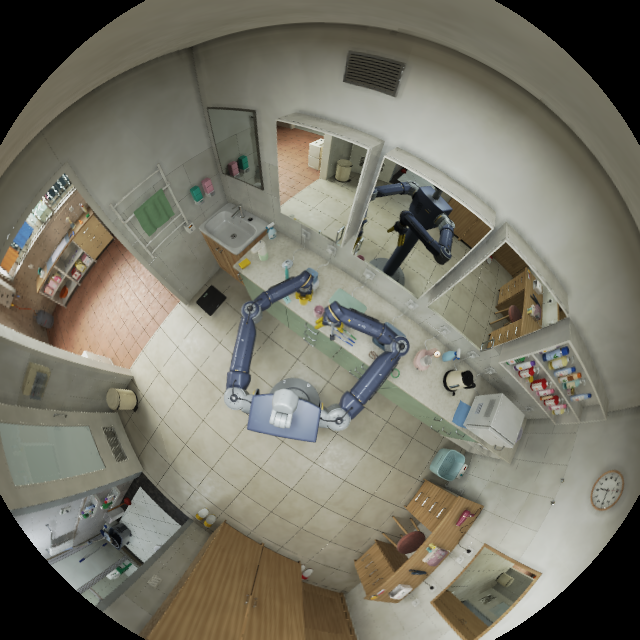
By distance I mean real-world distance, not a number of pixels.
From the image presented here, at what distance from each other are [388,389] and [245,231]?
1991 millimetres

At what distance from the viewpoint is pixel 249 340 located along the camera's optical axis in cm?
101.8

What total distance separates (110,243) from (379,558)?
242.53 inches

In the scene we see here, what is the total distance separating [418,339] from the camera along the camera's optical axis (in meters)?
1.624

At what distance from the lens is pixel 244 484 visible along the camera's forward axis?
5.847 ft

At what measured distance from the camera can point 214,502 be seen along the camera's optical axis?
64.94 inches

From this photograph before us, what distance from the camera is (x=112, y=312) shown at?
7.267 feet

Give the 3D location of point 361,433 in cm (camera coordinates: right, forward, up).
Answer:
(43.9, 208.3, -120.1)

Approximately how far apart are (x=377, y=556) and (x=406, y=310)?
8.668 feet

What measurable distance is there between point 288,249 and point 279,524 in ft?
9.380

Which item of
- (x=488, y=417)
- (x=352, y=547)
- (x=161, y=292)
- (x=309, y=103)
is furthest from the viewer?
(x=161, y=292)

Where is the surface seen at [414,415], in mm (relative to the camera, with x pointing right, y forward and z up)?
(1012, 2051, -1023)

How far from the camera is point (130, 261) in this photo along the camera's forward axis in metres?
2.501

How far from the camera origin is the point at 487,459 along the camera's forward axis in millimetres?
1626

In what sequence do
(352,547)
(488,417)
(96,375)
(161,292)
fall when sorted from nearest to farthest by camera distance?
(488,417) → (96,375) → (352,547) → (161,292)

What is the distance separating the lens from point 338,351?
1873mm

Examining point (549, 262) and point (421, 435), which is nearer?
point (549, 262)

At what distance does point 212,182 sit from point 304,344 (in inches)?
75.04

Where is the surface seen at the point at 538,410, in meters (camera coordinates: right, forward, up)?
(2.110, 1.229, -0.874)

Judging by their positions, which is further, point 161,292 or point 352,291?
point 161,292

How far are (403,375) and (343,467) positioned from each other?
1.273 meters

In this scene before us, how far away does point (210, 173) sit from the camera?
1491mm
